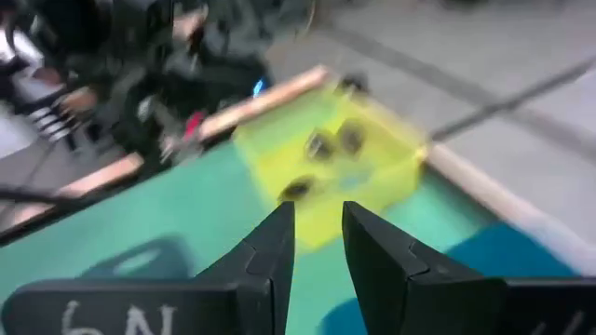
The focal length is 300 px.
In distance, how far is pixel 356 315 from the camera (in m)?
0.242

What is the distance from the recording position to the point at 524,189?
1.246 metres

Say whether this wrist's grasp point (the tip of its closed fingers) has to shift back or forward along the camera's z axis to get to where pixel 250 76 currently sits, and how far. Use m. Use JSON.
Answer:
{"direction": "forward", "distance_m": 0.178}

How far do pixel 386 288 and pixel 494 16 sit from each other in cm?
321.6

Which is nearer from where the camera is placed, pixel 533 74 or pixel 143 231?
pixel 143 231

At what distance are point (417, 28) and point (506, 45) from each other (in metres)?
0.892

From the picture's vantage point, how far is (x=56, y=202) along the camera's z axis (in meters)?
0.530

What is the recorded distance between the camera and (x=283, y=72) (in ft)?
10.082

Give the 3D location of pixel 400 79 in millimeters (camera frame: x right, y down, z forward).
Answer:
(777, -629, 2227)

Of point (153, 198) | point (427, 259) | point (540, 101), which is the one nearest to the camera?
point (427, 259)

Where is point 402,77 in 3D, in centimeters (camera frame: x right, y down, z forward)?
(79.7, -64.8, 224.5)

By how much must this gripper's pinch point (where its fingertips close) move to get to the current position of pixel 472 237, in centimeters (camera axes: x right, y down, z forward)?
(13.0, 4.0, 13.0)

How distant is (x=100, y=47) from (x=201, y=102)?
115 millimetres

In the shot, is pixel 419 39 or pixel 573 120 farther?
pixel 419 39

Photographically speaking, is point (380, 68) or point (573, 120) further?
point (380, 68)

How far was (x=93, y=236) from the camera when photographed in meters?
0.520

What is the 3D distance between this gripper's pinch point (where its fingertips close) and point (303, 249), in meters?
0.269

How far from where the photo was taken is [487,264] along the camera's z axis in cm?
25.9

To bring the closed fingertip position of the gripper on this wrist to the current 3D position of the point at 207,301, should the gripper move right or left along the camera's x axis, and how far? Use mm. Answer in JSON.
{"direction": "left", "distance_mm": 20}

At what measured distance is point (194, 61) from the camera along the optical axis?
0.280 metres

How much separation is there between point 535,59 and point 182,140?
7.394 ft

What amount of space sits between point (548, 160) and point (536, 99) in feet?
1.631

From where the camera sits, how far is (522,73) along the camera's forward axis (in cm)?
182.1

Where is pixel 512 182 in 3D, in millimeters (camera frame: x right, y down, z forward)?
(933, 79, 1287)

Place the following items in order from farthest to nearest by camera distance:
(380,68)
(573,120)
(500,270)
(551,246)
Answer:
(380,68) > (573,120) > (500,270) > (551,246)

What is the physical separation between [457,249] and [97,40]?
14.81 inches

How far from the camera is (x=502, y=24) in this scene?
236.2 cm
